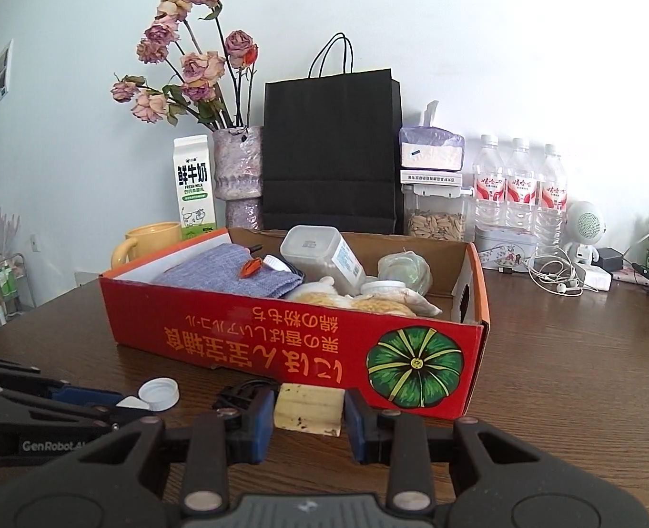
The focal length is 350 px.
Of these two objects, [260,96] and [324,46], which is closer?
[324,46]

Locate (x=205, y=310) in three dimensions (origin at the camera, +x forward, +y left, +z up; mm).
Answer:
(246, 86, -33)

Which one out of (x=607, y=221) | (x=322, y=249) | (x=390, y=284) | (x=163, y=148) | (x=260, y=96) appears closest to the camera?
(x=390, y=284)

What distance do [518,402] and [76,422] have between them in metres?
0.275

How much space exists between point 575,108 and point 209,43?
0.836 m

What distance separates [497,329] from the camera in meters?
0.335

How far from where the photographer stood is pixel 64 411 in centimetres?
12.0

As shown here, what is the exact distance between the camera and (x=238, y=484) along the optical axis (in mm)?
158

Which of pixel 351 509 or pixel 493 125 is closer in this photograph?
pixel 351 509

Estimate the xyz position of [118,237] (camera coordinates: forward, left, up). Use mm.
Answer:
(1030, 675, 106)

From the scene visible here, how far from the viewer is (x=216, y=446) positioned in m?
0.070

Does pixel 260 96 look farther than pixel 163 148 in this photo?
No

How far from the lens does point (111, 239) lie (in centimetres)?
104.2

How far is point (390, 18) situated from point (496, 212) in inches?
17.69

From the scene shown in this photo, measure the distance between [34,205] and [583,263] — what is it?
1.935 m

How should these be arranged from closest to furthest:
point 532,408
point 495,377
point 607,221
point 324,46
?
point 532,408 < point 495,377 < point 607,221 < point 324,46

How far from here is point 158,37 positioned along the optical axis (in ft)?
1.655

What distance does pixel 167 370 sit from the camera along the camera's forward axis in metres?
0.266

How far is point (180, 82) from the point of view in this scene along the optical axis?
2.610 feet

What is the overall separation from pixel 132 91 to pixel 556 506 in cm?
88.8

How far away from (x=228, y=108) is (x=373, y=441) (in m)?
0.774

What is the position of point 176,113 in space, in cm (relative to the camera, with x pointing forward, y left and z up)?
(64.2, 29.8, 32.0)

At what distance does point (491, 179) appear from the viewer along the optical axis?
1.916 ft
